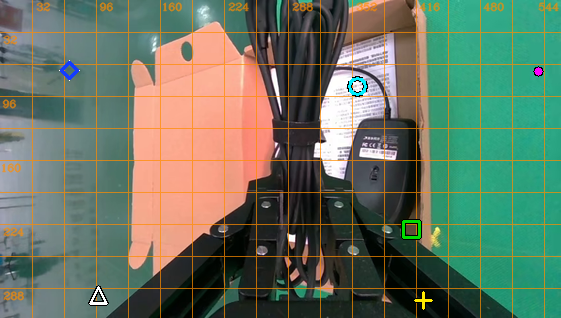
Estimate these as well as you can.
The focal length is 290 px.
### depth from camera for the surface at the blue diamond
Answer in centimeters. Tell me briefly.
69.3 centimeters.

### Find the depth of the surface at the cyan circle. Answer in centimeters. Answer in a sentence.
It's about 27.0 centimeters away.

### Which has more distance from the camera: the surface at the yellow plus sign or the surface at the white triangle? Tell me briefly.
the surface at the white triangle

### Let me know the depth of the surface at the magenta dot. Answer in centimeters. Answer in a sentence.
It's 19.2 centimeters away.

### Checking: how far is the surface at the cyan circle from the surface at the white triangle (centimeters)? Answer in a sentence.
My estimate is 65.4 centimeters.

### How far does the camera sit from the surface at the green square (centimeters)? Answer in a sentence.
I'd say 24.1 centimeters.

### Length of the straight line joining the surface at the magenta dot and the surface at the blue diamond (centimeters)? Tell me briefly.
86.7 centimeters

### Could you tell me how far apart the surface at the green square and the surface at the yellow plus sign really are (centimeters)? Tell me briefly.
Around 16.6 centimeters.

